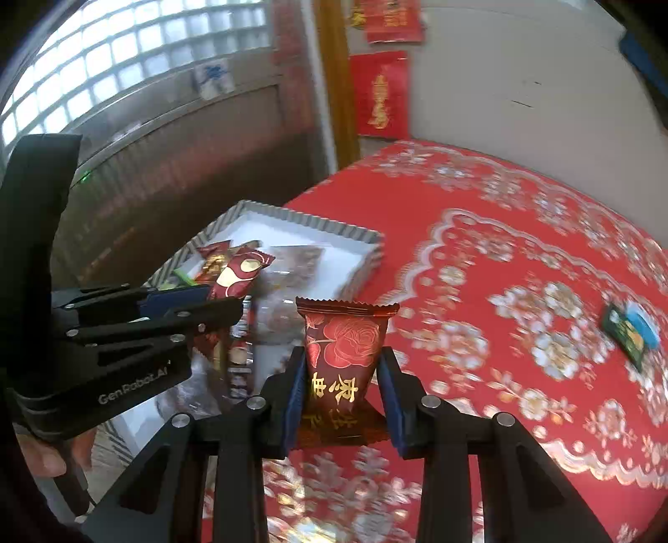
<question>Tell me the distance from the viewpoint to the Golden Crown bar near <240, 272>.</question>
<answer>17.0 cm</answer>
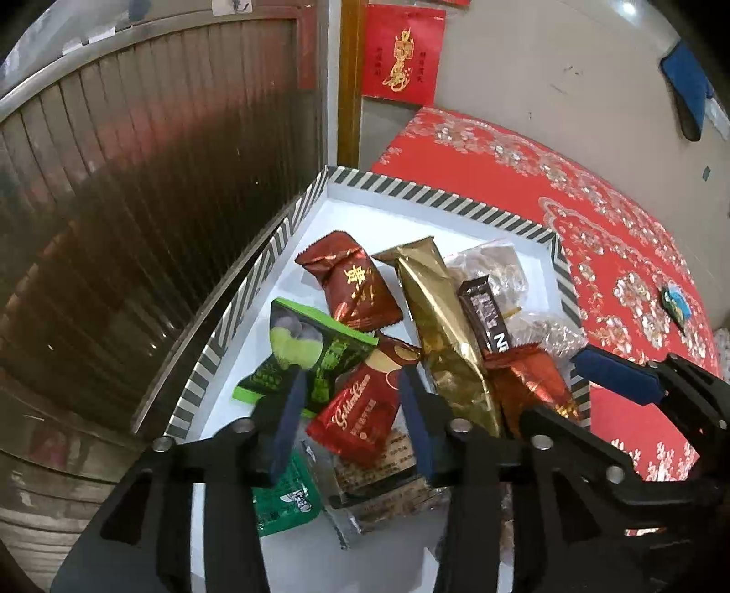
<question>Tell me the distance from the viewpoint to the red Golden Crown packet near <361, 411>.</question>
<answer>12.8 cm</answer>
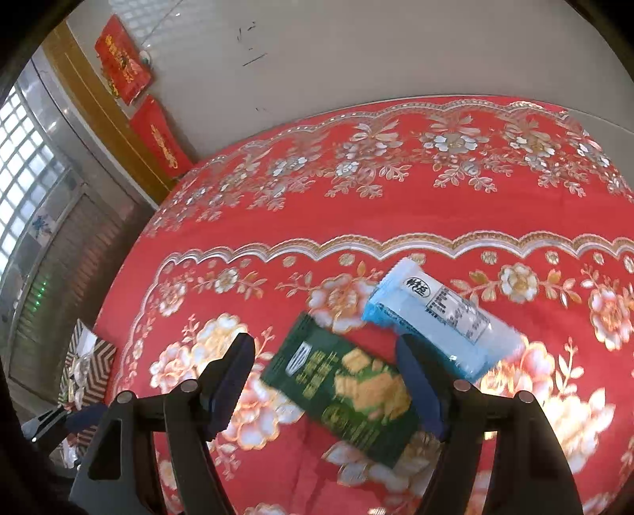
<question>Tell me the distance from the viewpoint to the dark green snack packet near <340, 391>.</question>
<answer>11.8 cm</answer>
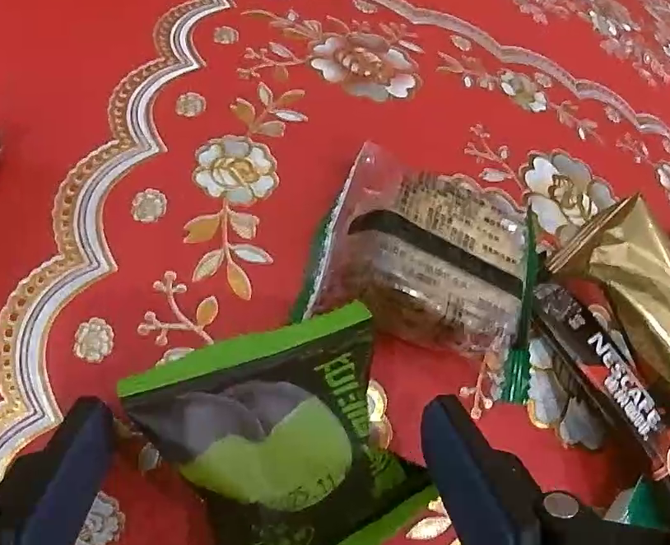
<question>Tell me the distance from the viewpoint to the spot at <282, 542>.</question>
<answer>9.4 cm</answer>
